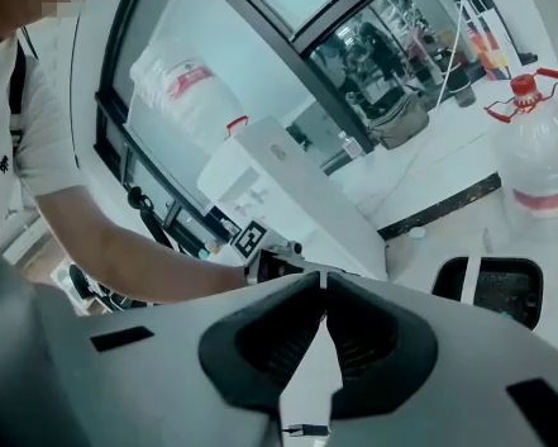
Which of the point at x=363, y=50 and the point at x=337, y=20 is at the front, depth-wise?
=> point at x=337, y=20
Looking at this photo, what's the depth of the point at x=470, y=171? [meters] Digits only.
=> 0.494
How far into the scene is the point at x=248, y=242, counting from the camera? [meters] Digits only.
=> 0.296
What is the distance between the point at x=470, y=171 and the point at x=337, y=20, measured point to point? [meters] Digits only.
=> 0.902
